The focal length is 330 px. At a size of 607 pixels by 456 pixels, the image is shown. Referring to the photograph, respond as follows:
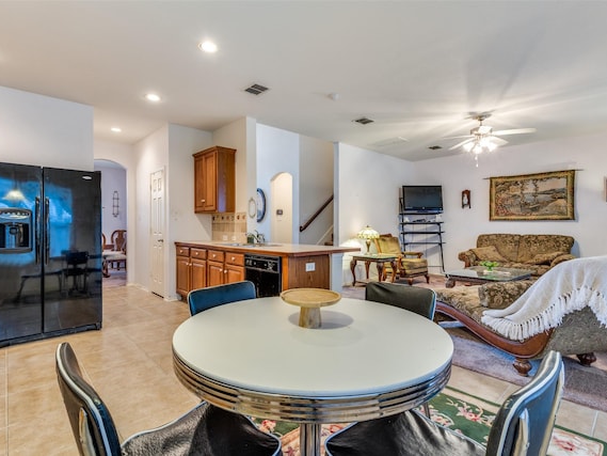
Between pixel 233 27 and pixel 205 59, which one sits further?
pixel 205 59

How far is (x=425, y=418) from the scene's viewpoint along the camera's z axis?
129 centimetres

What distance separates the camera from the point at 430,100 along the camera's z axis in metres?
4.03

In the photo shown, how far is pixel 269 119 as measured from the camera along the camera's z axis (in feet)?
15.5

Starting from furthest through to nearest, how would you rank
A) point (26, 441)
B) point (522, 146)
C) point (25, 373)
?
point (522, 146), point (25, 373), point (26, 441)

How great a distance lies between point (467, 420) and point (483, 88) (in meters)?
3.29

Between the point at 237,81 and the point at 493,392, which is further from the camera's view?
the point at 237,81

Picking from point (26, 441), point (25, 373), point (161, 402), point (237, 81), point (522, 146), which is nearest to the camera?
point (26, 441)

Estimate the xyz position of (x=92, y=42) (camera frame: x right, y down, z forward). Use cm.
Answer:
(-174, -153, 271)

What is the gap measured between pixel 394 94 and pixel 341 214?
2.87 metres

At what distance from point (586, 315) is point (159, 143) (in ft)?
18.0

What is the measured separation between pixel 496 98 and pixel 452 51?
1444mm

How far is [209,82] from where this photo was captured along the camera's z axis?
11.4ft

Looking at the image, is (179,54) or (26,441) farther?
(179,54)

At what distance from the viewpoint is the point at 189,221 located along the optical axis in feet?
17.1

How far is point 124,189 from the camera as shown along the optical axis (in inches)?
363

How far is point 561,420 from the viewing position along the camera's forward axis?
6.56 feet

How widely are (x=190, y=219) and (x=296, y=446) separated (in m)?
4.10

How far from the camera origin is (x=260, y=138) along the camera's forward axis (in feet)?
22.4

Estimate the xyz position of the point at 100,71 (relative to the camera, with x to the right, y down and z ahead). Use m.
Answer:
(-1.99, -1.54, 3.23)

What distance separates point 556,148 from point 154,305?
7.32 metres

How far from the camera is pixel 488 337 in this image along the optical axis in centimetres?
275

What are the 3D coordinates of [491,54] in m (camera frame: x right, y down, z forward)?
(1.65, -1.52, 2.96)
